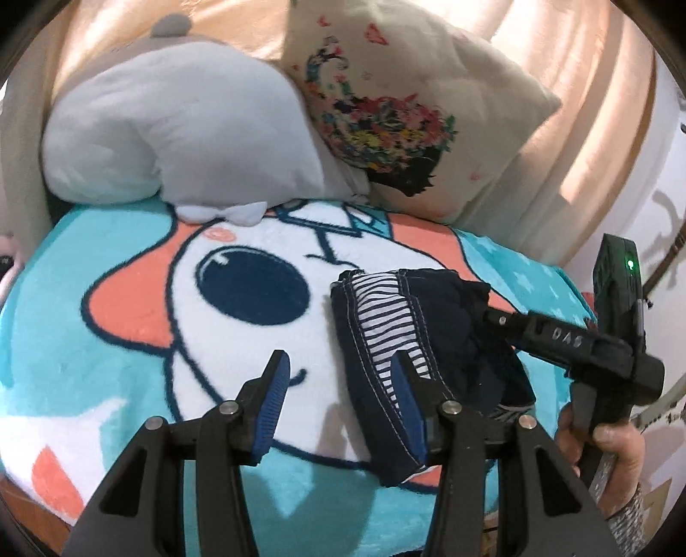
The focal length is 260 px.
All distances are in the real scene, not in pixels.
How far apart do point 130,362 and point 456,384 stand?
225 mm

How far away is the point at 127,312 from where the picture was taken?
0.504ft

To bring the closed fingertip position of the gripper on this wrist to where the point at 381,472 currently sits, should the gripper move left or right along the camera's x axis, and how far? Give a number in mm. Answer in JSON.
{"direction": "right", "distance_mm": 26}

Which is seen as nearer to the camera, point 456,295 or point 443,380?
point 443,380

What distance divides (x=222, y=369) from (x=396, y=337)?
0.121 metres

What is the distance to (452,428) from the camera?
6.4 cm

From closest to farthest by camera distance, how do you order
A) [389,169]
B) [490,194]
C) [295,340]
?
[295,340]
[389,169]
[490,194]

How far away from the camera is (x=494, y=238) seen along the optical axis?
0.502m

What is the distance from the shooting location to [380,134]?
0.868 ft

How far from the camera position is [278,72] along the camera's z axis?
0.675ft

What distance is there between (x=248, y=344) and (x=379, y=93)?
0.271m

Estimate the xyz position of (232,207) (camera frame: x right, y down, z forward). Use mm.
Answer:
(-118, -87, 262)

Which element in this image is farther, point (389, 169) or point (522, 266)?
point (522, 266)

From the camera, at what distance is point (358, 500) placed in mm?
126

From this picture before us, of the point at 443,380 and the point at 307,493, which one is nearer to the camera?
the point at 307,493

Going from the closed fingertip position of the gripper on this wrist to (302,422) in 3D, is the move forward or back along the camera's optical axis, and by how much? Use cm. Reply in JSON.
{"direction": "forward", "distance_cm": 2.3}

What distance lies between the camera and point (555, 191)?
1.339ft

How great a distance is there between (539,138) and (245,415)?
0.569m

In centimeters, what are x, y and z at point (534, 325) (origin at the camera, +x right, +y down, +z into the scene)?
(13.1, 2.6, 14.3)

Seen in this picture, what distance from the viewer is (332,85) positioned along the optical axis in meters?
0.223

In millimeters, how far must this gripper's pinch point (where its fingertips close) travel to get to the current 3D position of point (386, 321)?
64

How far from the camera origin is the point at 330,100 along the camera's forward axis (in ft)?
0.787

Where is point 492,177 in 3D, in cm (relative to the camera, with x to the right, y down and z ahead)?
(23.1, -16.7, 32.7)

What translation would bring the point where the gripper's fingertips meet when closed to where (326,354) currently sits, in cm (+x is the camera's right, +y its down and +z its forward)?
(-1.1, 1.6, 6.4)

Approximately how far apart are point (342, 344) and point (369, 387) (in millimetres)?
42

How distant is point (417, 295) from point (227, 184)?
213mm

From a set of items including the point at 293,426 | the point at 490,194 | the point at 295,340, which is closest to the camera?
the point at 293,426
